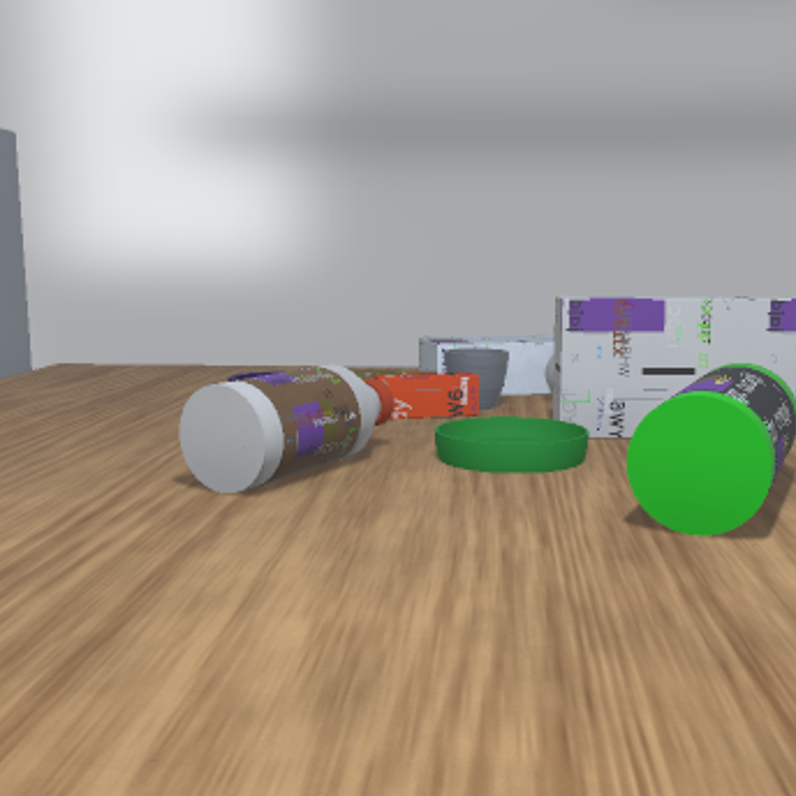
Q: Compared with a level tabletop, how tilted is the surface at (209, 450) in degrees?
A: 90°
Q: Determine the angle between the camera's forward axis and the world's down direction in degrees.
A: 82°
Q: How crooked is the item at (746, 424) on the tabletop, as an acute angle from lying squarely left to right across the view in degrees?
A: 64°
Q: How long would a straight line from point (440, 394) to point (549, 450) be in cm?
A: 19.6 centimetres
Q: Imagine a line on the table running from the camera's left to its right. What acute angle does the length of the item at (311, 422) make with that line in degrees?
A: 59°
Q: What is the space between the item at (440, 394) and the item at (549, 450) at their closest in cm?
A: 10.4 centimetres
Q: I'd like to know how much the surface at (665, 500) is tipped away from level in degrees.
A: 90°
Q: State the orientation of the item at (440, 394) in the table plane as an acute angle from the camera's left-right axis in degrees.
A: 12°
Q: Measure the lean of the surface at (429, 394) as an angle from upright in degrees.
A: 0°
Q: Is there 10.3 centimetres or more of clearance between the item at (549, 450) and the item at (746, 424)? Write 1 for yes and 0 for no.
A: 0
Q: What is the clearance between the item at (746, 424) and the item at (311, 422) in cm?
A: 16.8 centimetres
